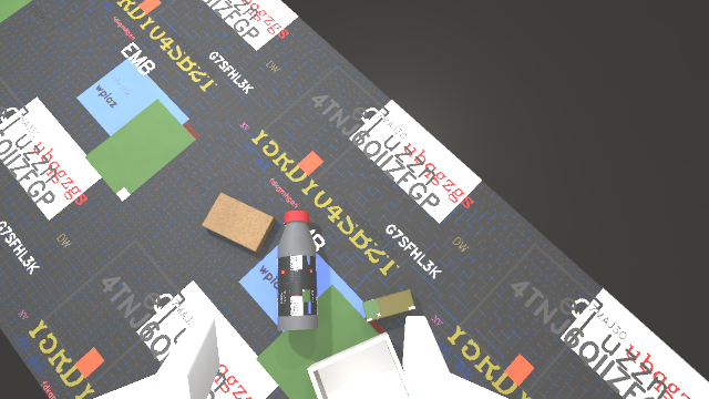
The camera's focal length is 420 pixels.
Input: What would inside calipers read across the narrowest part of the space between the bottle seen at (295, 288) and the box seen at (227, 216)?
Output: About 0.015 m
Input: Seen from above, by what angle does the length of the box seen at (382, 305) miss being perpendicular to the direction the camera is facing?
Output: About 15 degrees
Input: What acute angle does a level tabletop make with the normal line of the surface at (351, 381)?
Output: About 90 degrees
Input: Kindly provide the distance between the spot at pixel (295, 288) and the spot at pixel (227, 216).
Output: About 0.133 m
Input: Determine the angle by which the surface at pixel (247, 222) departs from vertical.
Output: About 90 degrees
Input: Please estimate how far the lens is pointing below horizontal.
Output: About 75 degrees
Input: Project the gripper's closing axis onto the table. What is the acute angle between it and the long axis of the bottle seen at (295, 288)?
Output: About 87 degrees
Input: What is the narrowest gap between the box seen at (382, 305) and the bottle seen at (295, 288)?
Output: About 0.052 m
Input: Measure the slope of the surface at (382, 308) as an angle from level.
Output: About 0 degrees
